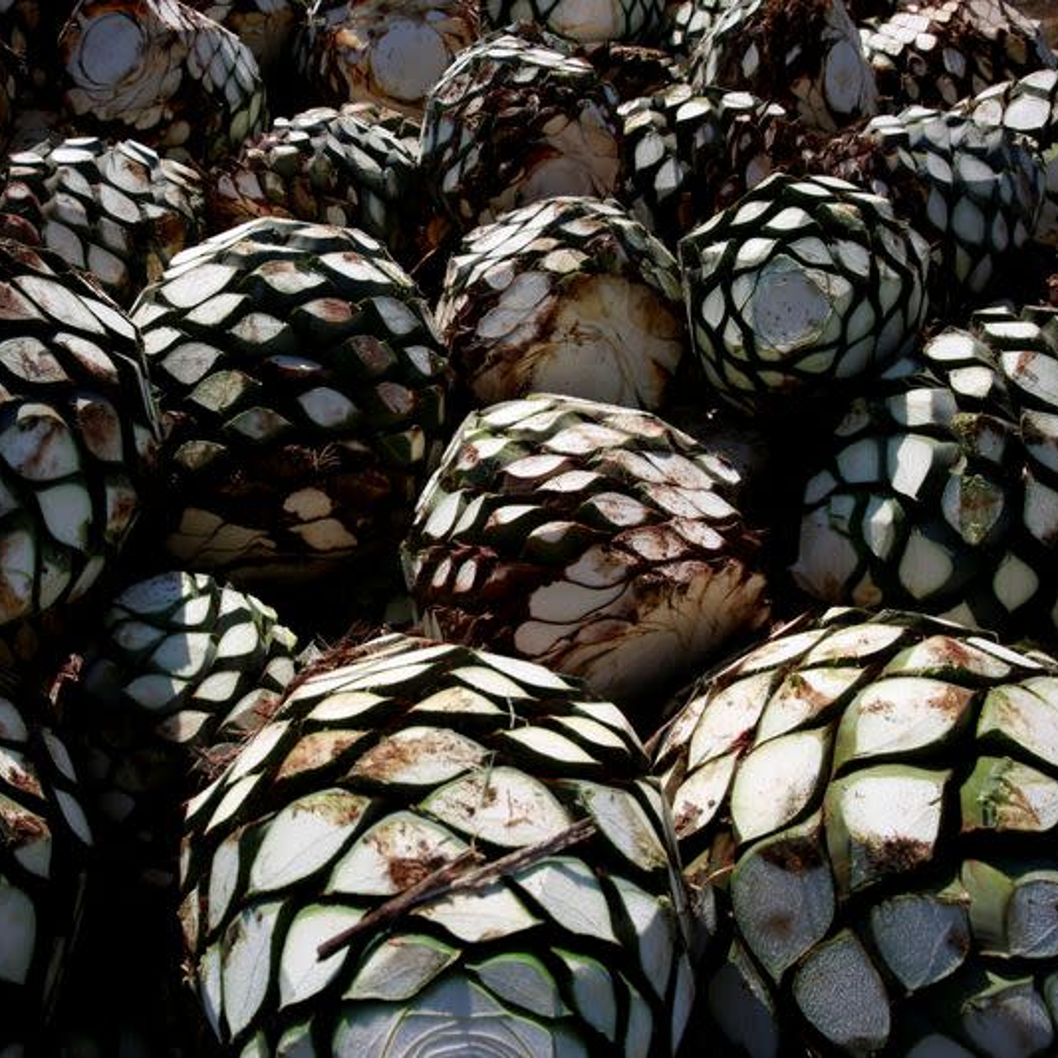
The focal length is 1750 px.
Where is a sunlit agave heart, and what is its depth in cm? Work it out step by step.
Pixel: (435, 868)
Edge pixels: (185, 844), (681, 892)
Apparent size = sqrt((681 - 185)**2 + (892 - 844)**2) = 498 px
True size ~ 42.0 cm
Depth = focal length * true size / apparent size = 1750 * 42.0 / 498 = 147.6 cm
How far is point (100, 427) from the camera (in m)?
1.816
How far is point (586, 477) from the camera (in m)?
1.924
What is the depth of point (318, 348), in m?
2.144
